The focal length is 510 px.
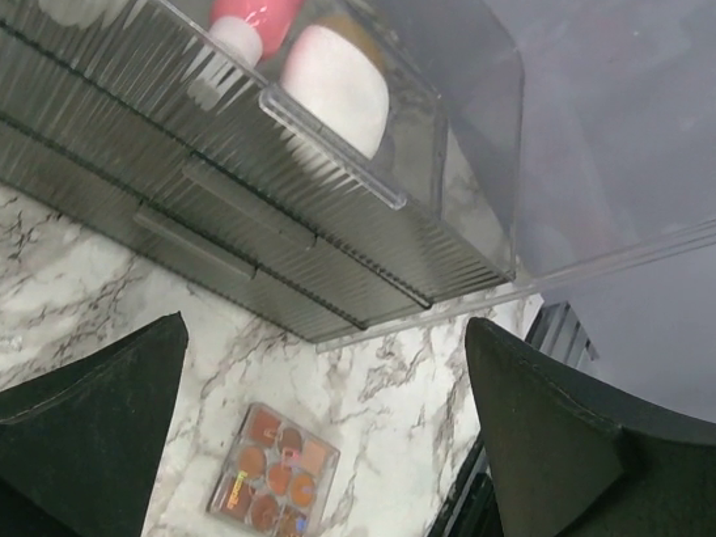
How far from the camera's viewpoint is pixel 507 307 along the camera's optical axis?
573 millimetres

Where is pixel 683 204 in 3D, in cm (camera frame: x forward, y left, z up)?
(49.0, -31.0, 6.1)

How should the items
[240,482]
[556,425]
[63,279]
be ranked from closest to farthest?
1. [556,425]
2. [63,279]
3. [240,482]

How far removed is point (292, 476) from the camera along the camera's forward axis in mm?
307

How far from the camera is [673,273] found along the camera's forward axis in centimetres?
58.1

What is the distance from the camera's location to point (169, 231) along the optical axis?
25.4 centimetres

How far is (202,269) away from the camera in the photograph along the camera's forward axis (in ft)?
0.97

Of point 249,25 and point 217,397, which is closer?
point 249,25

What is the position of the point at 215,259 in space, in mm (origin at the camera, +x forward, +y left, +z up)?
(270, 75, 5)

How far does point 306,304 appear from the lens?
30.9cm

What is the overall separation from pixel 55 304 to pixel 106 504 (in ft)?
0.61

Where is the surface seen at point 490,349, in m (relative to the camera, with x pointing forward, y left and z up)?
(0.126, -0.032, -0.020)

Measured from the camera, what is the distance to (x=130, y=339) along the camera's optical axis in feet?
0.40

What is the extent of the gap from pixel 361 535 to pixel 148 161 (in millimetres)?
274

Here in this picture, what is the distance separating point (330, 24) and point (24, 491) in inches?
9.62

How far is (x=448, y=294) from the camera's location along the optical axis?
0.901ft

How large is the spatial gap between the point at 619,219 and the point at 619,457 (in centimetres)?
52.5

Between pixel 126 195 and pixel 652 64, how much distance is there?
44.4 centimetres

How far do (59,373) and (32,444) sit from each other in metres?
0.02

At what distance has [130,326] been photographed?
277 mm

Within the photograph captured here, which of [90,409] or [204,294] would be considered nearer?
[90,409]

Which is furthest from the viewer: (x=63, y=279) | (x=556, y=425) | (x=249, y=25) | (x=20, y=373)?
(x=63, y=279)
